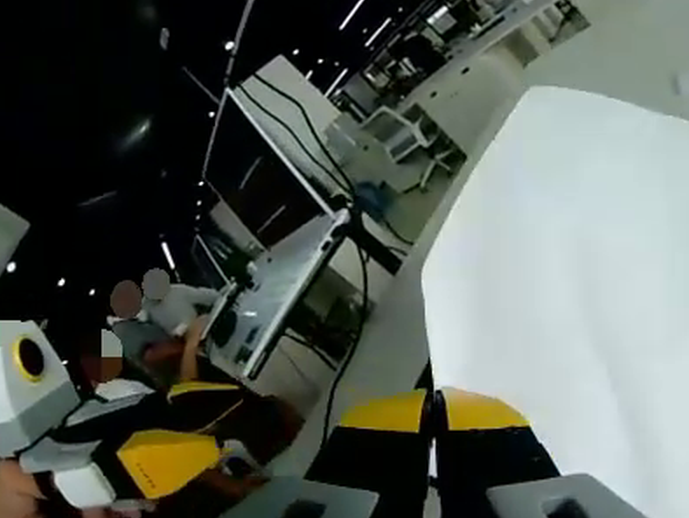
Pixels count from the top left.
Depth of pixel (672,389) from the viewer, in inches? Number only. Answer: 4.9
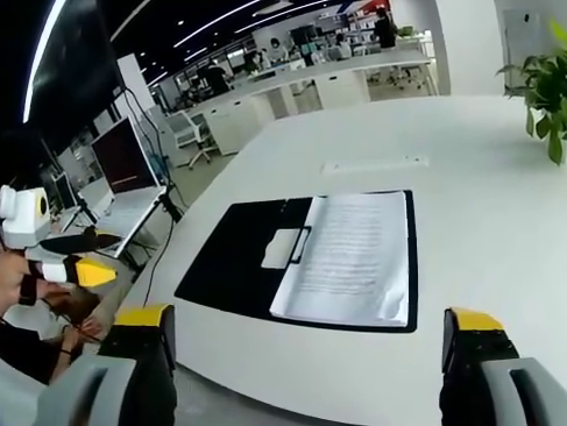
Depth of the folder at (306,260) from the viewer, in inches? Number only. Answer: 17.2
